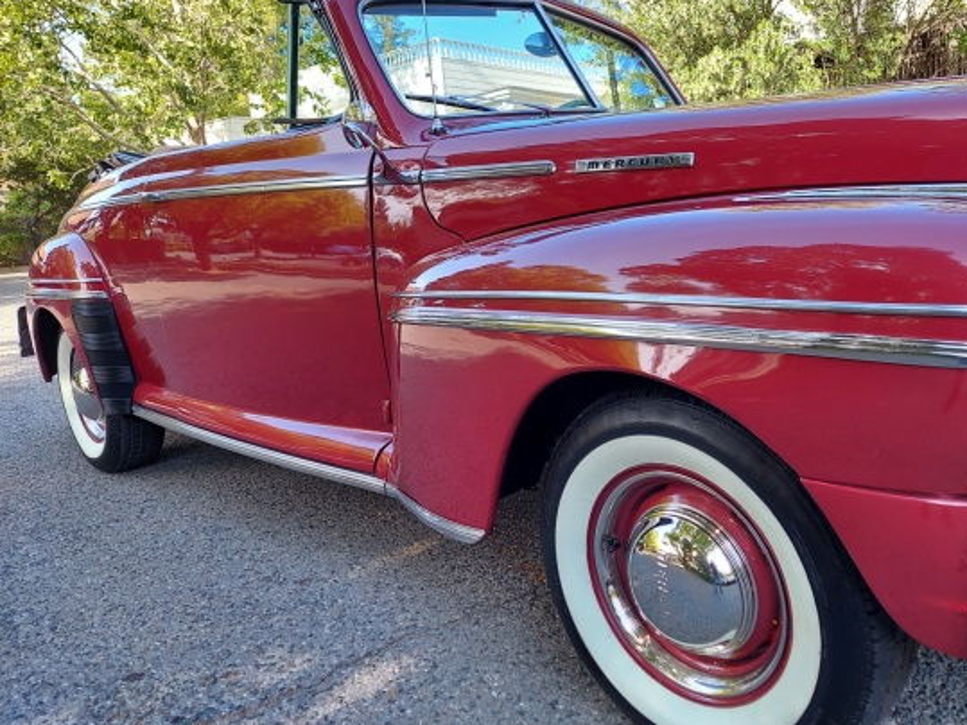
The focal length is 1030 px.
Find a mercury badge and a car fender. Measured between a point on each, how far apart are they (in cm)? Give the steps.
Mercury badge: pixel (634, 162), depth ≈ 206.3 cm
Car fender: pixel (779, 383), depth ≈ 159.2 cm
Offset across the image ≈ 47.3 cm
Depth offset = 206.3 - 159.2 = 47.1 cm
Distance = √(offset across the image² + depth offset²) = √(47.3² + 47.1²) = 66.8 cm
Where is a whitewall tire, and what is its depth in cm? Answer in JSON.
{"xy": [711, 591], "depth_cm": 181.0}
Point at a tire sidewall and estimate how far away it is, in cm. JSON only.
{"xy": [797, 567], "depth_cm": 167.8}
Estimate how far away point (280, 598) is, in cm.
253.6
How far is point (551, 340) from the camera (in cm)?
187.5
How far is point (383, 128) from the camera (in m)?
2.469
